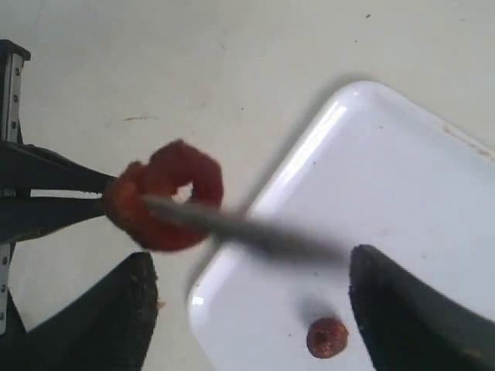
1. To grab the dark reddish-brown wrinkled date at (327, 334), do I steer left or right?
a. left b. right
b
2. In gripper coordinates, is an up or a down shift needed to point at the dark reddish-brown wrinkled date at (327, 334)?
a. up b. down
b
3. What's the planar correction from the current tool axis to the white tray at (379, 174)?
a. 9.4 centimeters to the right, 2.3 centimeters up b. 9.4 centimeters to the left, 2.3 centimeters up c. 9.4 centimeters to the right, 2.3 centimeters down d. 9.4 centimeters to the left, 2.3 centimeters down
c
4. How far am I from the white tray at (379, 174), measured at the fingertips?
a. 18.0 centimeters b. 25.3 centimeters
a
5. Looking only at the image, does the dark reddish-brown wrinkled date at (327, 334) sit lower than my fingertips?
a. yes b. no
a
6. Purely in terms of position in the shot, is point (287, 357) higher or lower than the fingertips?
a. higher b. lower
b
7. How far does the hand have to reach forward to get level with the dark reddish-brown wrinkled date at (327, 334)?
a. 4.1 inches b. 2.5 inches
a
